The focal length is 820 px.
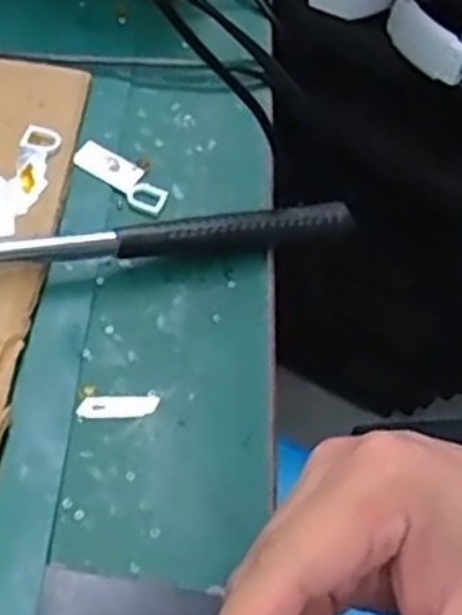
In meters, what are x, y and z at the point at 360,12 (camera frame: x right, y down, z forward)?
(0.110, -0.251, 0.682)

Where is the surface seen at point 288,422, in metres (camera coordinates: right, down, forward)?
(0.083, 0.166, 1.262)

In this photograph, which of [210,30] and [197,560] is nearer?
[197,560]

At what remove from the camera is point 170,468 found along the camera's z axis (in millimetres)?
386

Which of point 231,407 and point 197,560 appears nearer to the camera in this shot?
point 197,560

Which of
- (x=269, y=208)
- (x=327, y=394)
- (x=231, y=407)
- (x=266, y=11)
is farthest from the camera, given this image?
(x=327, y=394)

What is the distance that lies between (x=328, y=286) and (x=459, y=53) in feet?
1.151

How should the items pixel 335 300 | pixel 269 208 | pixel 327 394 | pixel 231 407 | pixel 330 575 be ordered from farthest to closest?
pixel 327 394 → pixel 335 300 → pixel 269 208 → pixel 231 407 → pixel 330 575

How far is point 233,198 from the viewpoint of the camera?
46.2 centimetres

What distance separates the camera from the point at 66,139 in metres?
0.454

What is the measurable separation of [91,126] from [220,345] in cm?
15.6

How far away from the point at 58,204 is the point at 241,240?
0.099 meters

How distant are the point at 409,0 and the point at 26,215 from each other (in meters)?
0.389

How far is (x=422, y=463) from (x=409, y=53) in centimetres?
49.0

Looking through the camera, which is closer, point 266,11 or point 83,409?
point 83,409

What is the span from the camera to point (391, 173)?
0.786 m

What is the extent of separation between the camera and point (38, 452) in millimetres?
375

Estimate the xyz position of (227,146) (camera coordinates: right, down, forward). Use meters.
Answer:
(-0.002, -0.096, 0.481)

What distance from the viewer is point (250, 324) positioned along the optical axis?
16.78 inches

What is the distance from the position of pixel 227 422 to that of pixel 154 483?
0.045 metres

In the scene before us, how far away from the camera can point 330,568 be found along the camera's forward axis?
242mm

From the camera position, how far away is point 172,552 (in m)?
0.367

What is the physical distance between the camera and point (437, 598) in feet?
0.816
